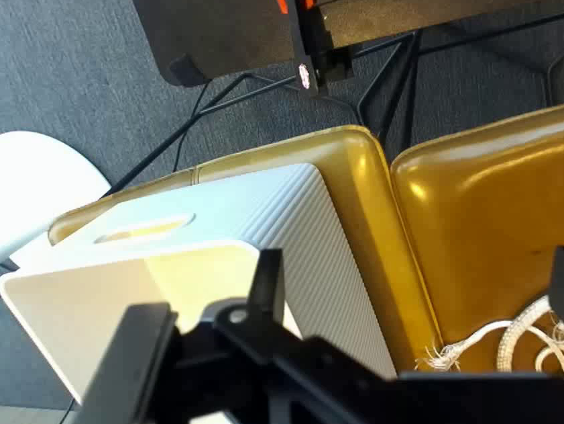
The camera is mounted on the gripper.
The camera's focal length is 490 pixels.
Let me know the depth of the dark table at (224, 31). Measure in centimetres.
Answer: 51.3 centimetres.
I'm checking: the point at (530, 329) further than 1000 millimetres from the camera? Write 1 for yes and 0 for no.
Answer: 0
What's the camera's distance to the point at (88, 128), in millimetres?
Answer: Somewhere near 1594 millimetres.
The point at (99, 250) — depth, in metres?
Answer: Approximately 0.502 metres.
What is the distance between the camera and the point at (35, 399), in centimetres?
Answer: Looks like 236.8 centimetres.
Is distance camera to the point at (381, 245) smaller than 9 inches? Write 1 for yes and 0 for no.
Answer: 0
